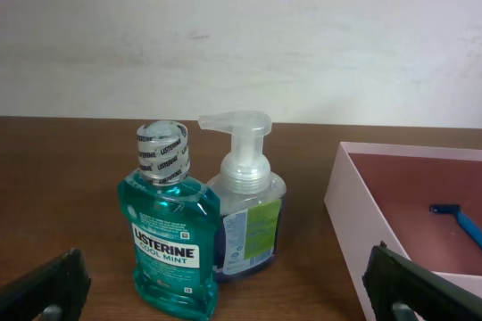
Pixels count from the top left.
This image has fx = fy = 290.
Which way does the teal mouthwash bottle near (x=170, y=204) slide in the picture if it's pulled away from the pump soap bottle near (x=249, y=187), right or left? left
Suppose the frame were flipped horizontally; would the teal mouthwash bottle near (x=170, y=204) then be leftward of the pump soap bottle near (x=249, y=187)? no
